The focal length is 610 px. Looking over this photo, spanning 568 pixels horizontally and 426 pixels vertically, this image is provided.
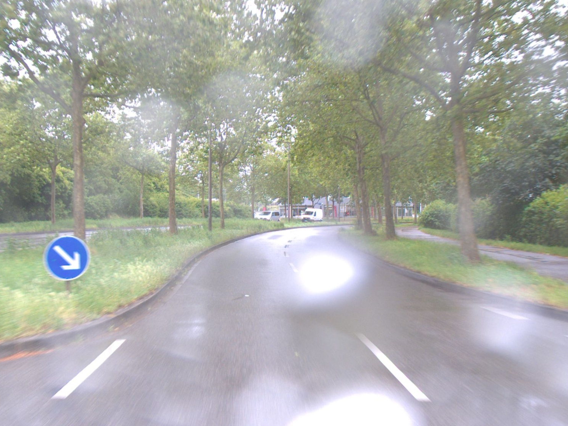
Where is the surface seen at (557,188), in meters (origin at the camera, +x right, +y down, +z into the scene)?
(15.40, -1.31, 34.92)

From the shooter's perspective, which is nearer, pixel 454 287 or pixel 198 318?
pixel 198 318

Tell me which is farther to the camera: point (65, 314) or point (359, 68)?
point (359, 68)

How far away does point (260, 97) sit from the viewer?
2980cm

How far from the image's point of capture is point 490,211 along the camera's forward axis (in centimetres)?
4388

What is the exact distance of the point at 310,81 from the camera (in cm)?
2694

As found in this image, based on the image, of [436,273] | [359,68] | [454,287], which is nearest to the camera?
[454,287]

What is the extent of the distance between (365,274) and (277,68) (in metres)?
5.99

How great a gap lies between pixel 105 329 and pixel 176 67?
38.0 feet

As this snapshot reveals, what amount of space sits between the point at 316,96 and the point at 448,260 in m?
11.9

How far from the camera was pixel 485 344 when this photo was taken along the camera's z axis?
25.1ft

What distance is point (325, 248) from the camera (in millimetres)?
28325

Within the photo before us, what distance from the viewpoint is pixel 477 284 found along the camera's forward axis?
1329cm

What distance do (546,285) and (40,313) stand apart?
1036 centimetres

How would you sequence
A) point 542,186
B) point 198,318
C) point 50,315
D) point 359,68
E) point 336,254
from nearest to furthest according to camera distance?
point 50,315
point 198,318
point 359,68
point 336,254
point 542,186

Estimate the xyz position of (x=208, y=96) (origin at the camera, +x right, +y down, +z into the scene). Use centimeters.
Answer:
(-278, -406, 2236)

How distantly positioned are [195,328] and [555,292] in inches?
276

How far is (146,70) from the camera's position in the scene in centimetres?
1912

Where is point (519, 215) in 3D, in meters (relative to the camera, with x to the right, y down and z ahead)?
(14.55, 0.16, 38.34)

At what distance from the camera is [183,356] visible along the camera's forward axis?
8.62 metres

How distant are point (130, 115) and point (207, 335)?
28301mm

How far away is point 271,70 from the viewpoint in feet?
64.5

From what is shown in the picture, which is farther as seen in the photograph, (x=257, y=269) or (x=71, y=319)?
(x=257, y=269)
